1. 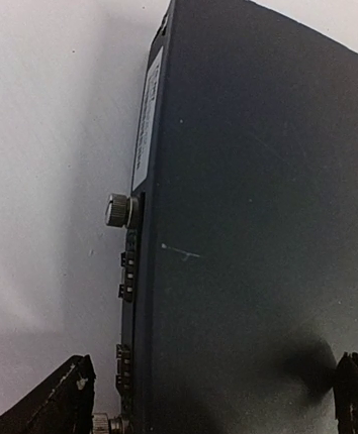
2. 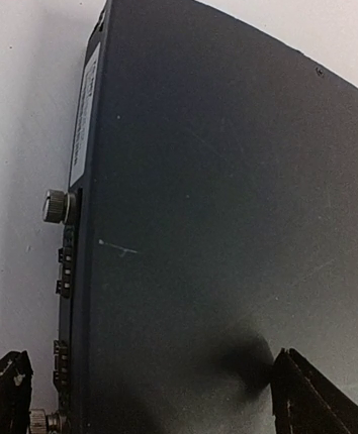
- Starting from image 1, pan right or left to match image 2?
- Right
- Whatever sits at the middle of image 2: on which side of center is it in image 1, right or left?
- Right
